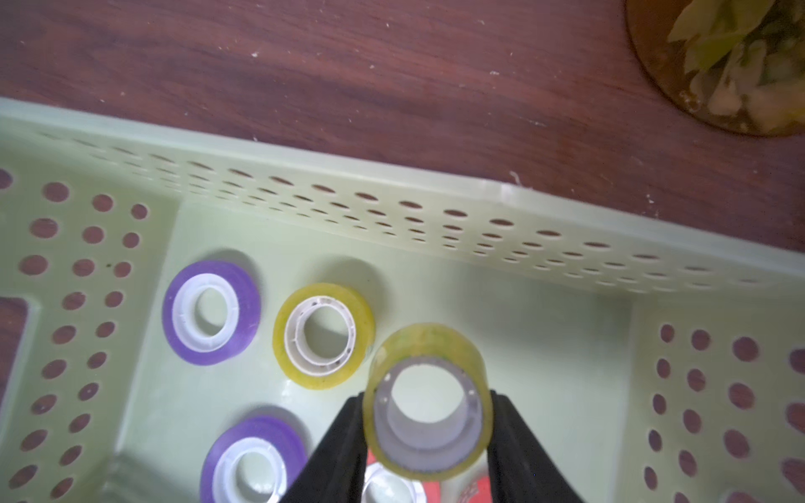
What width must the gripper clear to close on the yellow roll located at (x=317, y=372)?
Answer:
Just about 5.1 centimeters.
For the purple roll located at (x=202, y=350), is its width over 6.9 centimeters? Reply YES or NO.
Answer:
NO
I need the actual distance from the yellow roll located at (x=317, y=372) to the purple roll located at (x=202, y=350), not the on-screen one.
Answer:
Approximately 7.2 centimeters.
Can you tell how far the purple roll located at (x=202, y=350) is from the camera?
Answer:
Somewhere near 16.0 centimeters.
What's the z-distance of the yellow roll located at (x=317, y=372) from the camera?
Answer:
Roughly 14.6 centimeters from the viewpoint.
